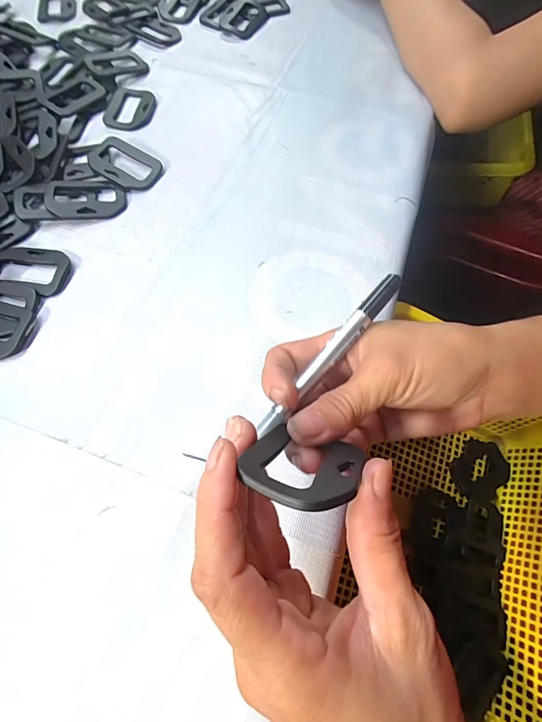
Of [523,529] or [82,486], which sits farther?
[523,529]

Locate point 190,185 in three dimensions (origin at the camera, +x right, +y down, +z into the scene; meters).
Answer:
(-0.071, -0.156, 0.334)

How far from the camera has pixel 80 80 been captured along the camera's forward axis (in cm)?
37.3

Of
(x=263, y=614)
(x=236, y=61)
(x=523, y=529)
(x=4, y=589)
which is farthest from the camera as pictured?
(x=236, y=61)

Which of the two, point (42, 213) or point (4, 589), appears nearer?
point (4, 589)

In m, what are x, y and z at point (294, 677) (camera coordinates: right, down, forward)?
(0.007, 0.091, 0.108)

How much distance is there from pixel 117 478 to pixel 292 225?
0.760ft

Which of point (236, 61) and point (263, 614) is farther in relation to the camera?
point (236, 61)

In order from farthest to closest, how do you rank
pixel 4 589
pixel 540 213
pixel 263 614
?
pixel 540 213
pixel 4 589
pixel 263 614

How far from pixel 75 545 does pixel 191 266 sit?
20.0 cm

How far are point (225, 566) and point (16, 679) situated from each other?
0.537ft

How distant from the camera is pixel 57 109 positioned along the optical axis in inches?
13.74

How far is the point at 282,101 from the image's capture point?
1.262 ft

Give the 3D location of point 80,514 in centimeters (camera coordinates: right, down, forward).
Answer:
(-11.0, 8.8, 21.7)

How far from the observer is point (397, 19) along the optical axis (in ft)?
1.33

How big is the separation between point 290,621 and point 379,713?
3.7 cm

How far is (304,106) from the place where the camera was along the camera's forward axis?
1.252 feet

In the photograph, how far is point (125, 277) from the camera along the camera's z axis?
0.949 ft

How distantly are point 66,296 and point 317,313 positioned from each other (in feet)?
0.61

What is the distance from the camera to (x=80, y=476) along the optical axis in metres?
0.23

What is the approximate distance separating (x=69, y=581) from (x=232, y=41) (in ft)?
1.77

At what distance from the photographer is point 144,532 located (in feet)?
0.70

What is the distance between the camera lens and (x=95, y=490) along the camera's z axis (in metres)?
0.22
